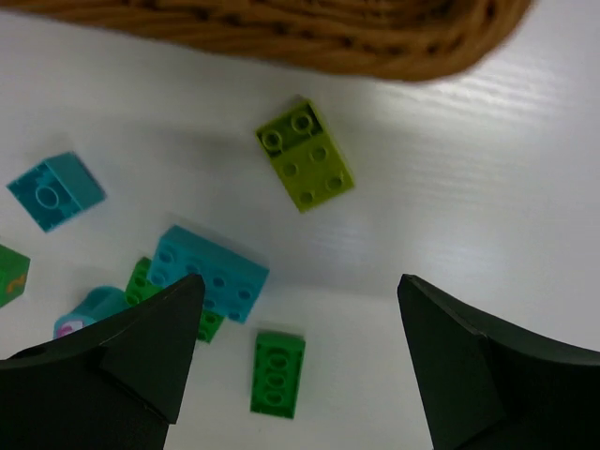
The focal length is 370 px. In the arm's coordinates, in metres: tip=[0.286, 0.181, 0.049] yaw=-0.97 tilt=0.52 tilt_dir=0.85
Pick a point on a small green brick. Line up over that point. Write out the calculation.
Small green brick: pixel (13, 262)
Where the gripper would land: (316, 227)
Offset right in the image ≈ -0.191 m
Offset up in the image ≈ -0.028 m
Image right, in the arm's axes = (cos(yaw), sin(yaw)) = (cos(-0.97), sin(-0.97)) = (0.565, -0.825)
Image up, in the arm's axes = (-sin(yaw), cos(yaw)) = (0.825, 0.565)
Move = offset right · image right + offset up · image up = -0.191 · (0.565, -0.825) + (-0.028) · (0.825, 0.565) = (-0.131, 0.142) m
Target = tip + move = (0.286, 0.181) + (-0.131, 0.142) = (0.155, 0.323) m
Length of the move = √((-0.131)² + 0.142²) = 0.193 m
Lined up to begin with (within 0.02 m)? 0.193 ≥ 0.02, so no
